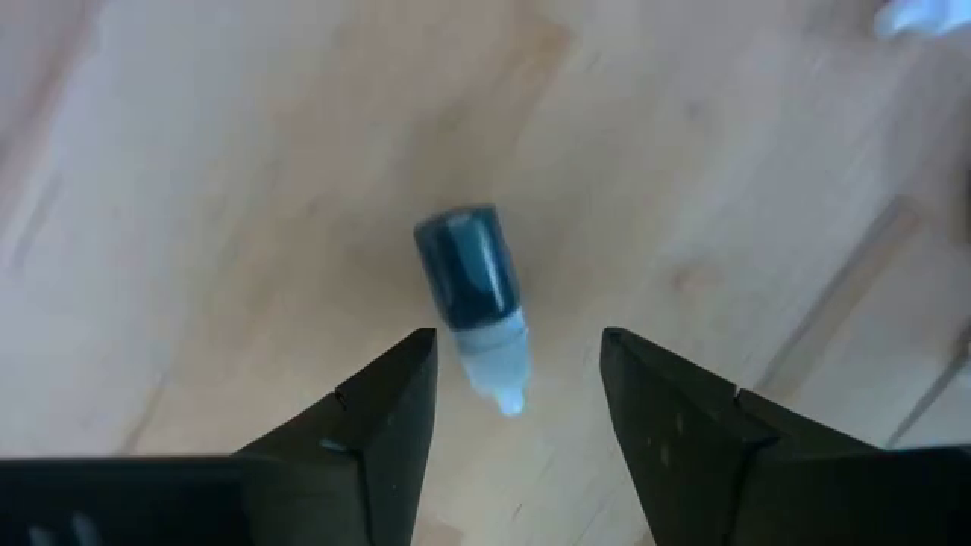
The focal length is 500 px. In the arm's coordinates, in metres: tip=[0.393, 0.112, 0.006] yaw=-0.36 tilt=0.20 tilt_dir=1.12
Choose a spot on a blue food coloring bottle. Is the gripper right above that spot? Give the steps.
Blue food coloring bottle: at (474, 288)
Spot straight below the gripper: (527, 344)
Gap right in the image ≈ -0.013 m
Gap up in the image ≈ 0.014 m
Image right, in the arm's axes = (cos(yaw), sin(yaw)) = (cos(-0.36), sin(-0.36)) = (0.936, -0.352)
Image up, in the arm's axes = (-sin(yaw), cos(yaw)) = (0.352, 0.936)
Move = gap right × image right + gap up × image up = -0.013 × (0.936, -0.352) + 0.014 × (0.352, 0.936) = (-0.007, 0.018) m
New position = tip + move = (0.393, 0.112) + (-0.007, 0.018) = (0.386, 0.130) m
Distance to move = √((-0.007)² + 0.018²) = 0.019 m
Lined up (within 0.02 m)? 0.019 < 0.02, so yes
